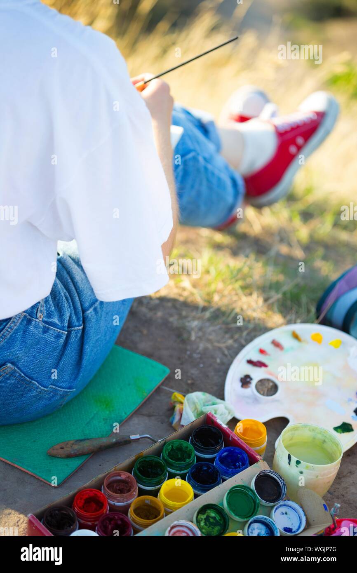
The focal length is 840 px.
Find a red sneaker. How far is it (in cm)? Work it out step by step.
Position in the image: (292, 148)
Edge pixels: (252, 204), (329, 94)
Size in pixels = √((329 - 252)² + (204 - 94)²) = 134 px
Physical size ≈ 22.8 cm
Distance = focal length × physical size / size in pixels = 840 × 22.8 / 134 = 142.9 cm
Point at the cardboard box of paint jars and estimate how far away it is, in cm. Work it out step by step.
Position in the image: (186, 509)
Edge pixels: (29, 516), (266, 466)
Size in pixels = √((266 - 29)² + (516 - 466)²) = 242 px
Physical size ≈ 23.8 cm
Distance = focal length × physical size / size in pixels = 840 × 23.8 / 242 = 82.6 cm
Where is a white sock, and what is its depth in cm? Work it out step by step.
Position in the image: (256, 145)
Edge pixels: (250, 173), (261, 120)
Size in pixels = √((261 - 250)² + (173 - 120)²) = 54 px
Physical size ≈ 8.7 cm
Distance = focal length × physical size / size in pixels = 840 × 8.7 / 54 = 135.3 cm
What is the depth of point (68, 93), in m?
0.679
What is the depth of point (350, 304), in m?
1.122
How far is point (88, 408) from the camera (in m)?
1.002
